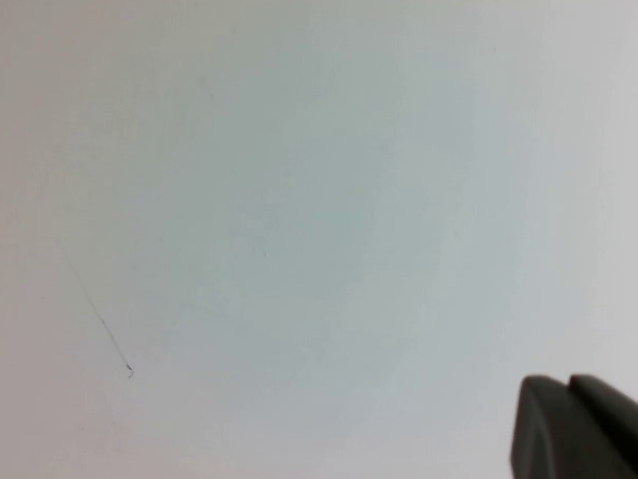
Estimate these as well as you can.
Report the depth value at the spot at <486, 38>. Measure in metres. -> 0.571 meters
how far the spot at <221, 430> from the spot at <476, 459>
Measure in metres. -> 0.231 meters
Please give distance of the spot at <471, 66> from the spot at <486, 38>. Measure in metres. -> 0.027 meters
How far do you reckon the spot at <162, 437> is from the spot at <236, 426>? Measure in metres. -> 0.069 meters
Say the depth of the spot at <471, 66>. Measure in metres. -> 0.572 meters
